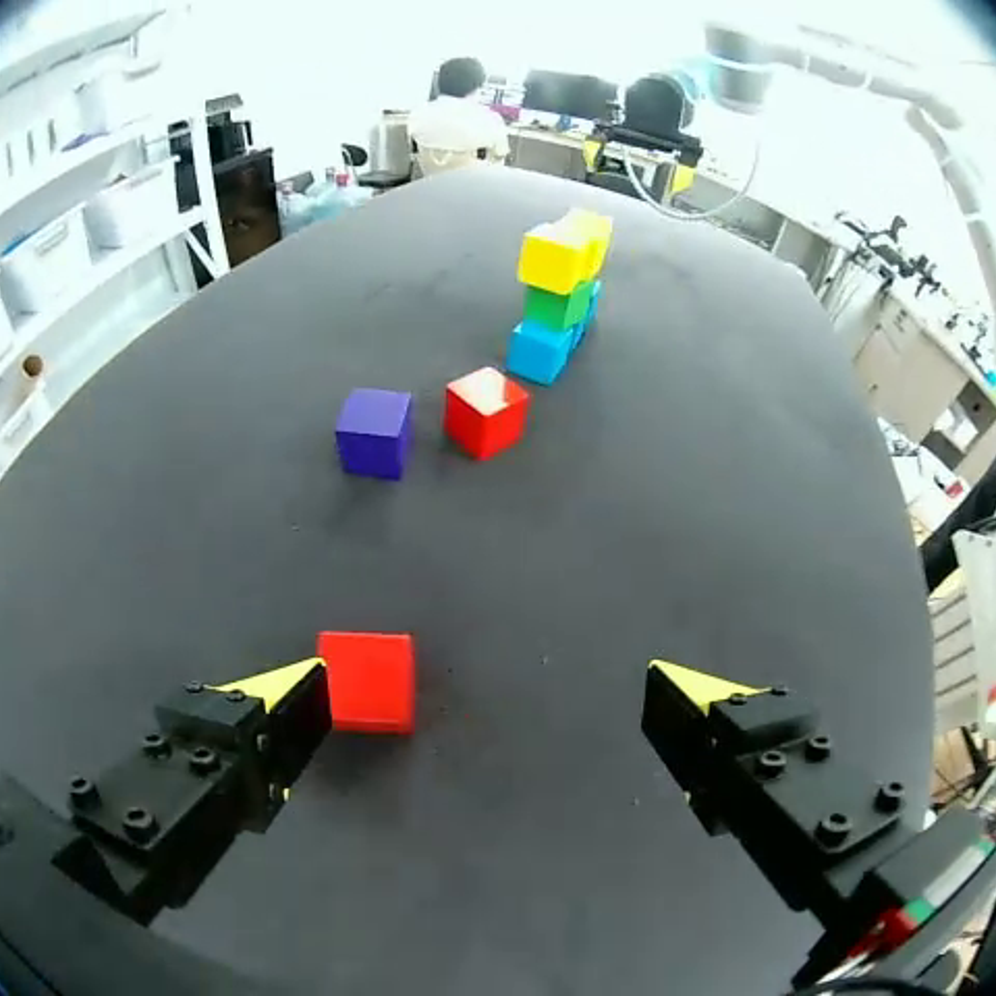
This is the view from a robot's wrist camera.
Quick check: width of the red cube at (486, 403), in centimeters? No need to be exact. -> 5
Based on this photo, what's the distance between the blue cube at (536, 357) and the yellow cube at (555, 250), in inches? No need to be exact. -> 3
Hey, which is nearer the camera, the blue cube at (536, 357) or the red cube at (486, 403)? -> red cube
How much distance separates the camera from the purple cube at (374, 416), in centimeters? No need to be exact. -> 19
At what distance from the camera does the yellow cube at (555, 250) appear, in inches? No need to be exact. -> 8
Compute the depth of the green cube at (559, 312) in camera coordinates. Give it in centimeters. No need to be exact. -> 24
